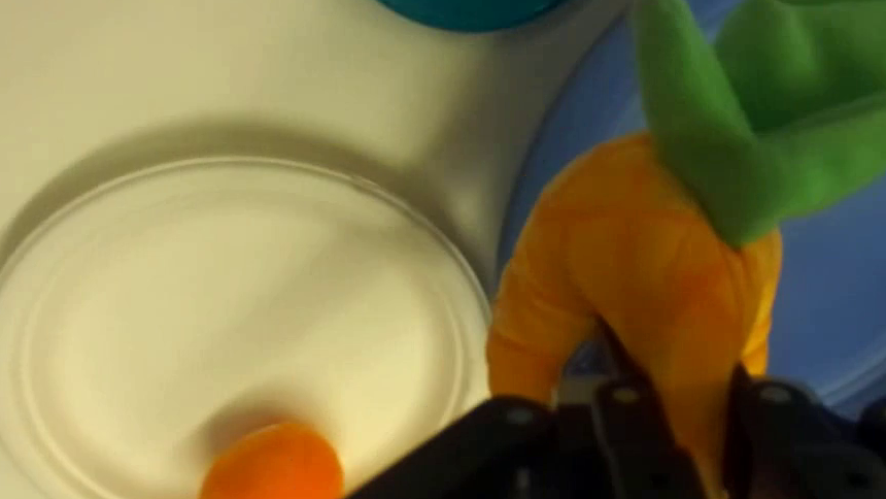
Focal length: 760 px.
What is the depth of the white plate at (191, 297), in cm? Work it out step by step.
True size ≈ 17.7 cm
Edges: (1, 438), (444, 237)
Apparent size = √((444 − 1)² + (438 − 237)²) = 486 px
Depth = focal length × true size ÷ apparent size = 760 × 17.7 ÷ 486 = 27.7 cm
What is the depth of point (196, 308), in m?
0.272
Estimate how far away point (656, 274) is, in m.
0.135
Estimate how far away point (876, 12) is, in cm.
13.2
